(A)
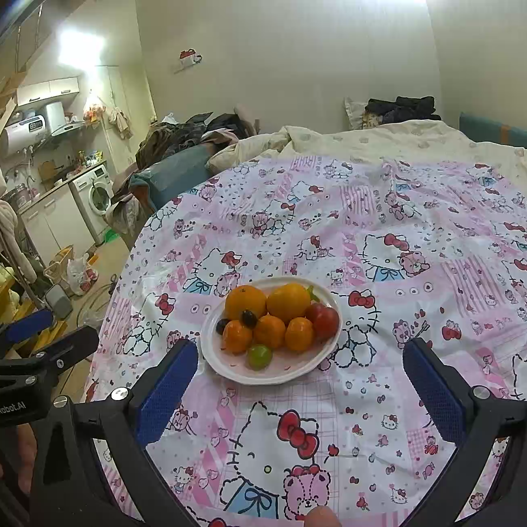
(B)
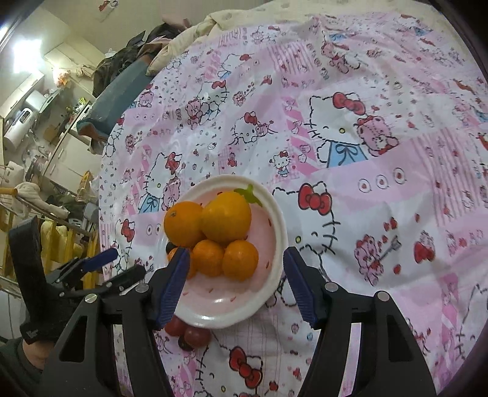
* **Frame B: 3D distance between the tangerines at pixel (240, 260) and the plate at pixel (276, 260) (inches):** 1.4
